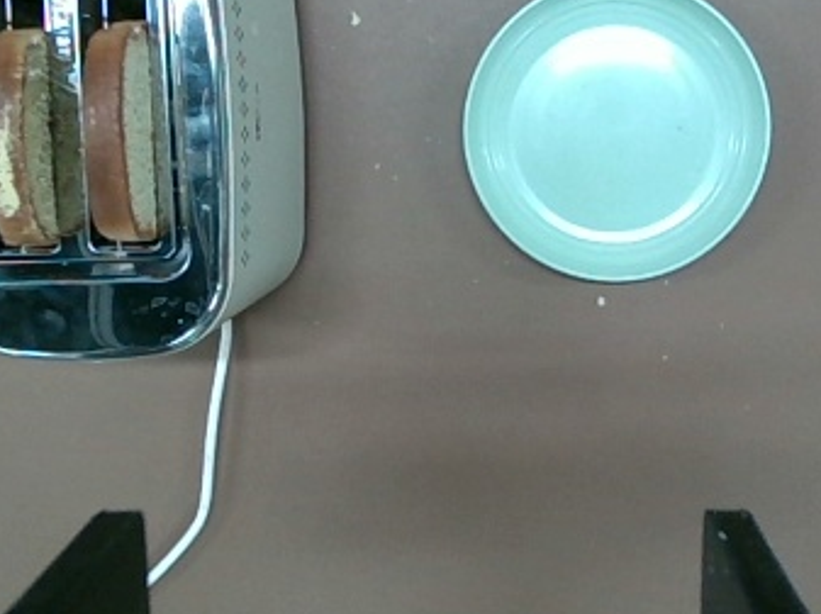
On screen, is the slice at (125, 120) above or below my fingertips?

above

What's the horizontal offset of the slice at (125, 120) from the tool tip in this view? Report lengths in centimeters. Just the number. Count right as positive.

-15.5

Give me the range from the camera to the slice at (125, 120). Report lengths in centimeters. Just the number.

42.8

